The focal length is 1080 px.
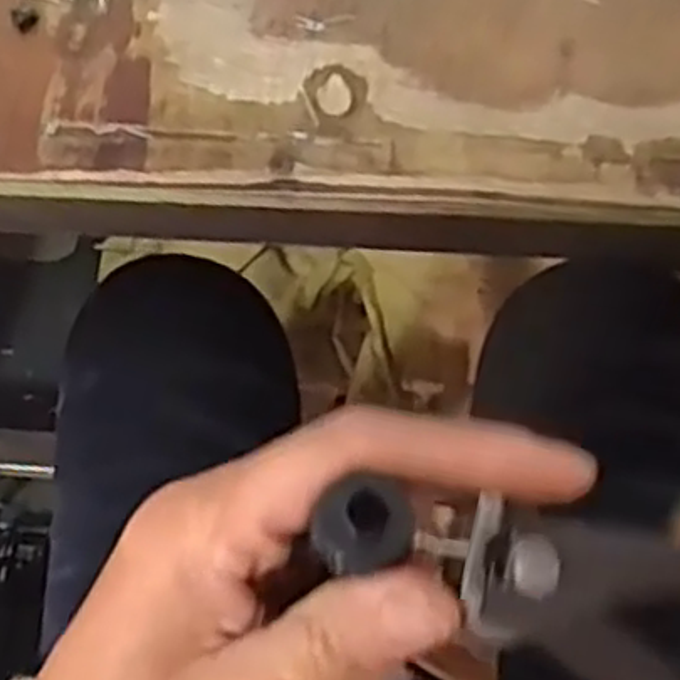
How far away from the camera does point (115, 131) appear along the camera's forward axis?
426 mm

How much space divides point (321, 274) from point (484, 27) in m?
0.726

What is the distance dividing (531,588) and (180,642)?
0.242 feet

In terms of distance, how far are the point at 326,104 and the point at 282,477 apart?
0.791 ft

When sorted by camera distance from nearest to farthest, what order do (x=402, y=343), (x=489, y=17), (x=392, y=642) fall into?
(x=392, y=642) → (x=489, y=17) → (x=402, y=343)

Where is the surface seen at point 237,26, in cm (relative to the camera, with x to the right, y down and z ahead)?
(-4.2, -12.6, 44.2)

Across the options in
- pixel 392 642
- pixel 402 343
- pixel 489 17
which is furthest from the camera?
pixel 402 343

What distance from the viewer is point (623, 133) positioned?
0.420m

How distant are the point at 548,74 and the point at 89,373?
0.225 metres

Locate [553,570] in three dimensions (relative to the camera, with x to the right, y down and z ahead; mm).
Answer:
(42, 46, 213)

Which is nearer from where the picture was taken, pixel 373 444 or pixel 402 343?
pixel 373 444

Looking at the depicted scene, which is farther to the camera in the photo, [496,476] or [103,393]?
[103,393]

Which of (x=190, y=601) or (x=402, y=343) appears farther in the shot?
(x=402, y=343)

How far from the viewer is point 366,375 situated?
1099 mm

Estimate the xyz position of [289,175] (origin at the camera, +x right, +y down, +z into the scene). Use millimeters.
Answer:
(-20, -63, 420)

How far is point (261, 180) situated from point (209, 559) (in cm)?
22.5

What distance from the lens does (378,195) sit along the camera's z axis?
421 mm

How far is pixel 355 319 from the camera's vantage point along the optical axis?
1131mm

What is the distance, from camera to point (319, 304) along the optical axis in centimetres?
116.1

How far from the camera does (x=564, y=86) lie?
0.432m

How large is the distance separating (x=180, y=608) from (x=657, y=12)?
32.6 cm

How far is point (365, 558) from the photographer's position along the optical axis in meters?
0.211

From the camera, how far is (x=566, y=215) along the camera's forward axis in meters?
0.422
